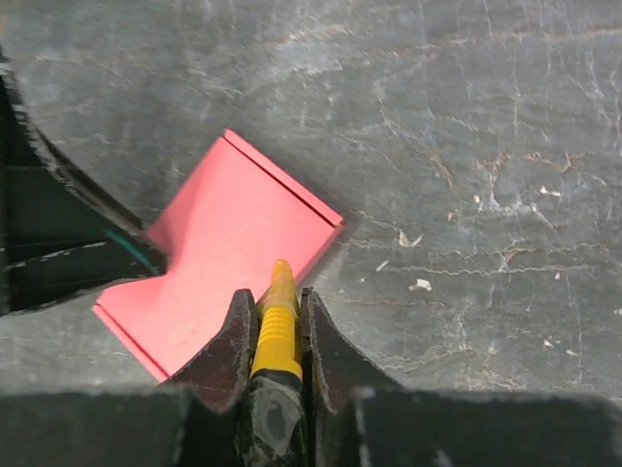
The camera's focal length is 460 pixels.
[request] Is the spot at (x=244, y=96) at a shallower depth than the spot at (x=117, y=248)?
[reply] No
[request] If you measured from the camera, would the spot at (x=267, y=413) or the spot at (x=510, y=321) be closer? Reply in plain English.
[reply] It's the spot at (x=267, y=413).
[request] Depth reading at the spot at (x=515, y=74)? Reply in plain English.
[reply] It's roughly 242 millimeters from the lens.
